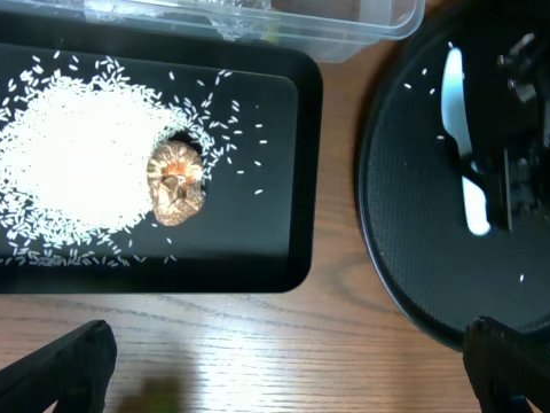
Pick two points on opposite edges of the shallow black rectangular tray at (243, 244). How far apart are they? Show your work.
Physical span ~ 19.5 cm
Opposite edges: (121, 28), (121, 291)
Apparent span = 291 - 28 = 263 px
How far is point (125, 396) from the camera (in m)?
0.31
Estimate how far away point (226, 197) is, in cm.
31.5
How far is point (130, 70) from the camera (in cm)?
28.8
